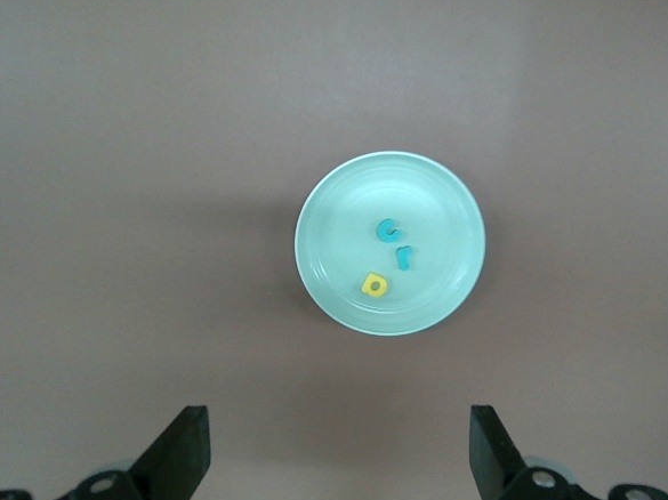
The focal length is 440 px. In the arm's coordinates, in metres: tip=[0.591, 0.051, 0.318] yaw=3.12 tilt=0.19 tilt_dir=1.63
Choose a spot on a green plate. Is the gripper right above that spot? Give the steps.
Green plate: pixel (392, 242)
Where the gripper would land: (354, 225)
Gap right in the picture: about 0.041 m
Gap up in the picture: about -0.019 m
Picture right, in the arm's axes = (cos(yaw), sin(yaw)) = (cos(3.12), sin(3.12)) = (-1.000, 0.022)
Picture up, in the arm's axes = (-sin(yaw), cos(yaw)) = (-0.022, -1.000)
Move = gap right * picture right + gap up * picture up = 0.041 * (-1.000, 0.022) + (-0.019) * (-0.022, -1.000) = (-0.041, 0.020) m
New position = tip + move = (0.591, 0.051) + (-0.041, 0.020) = (0.550, 0.071) m
Distance to move = sqrt((-0.041)^2 + 0.020^2) = 0.046 m
Lined up (within 0.02 m)? 0.046 >= 0.02, so no
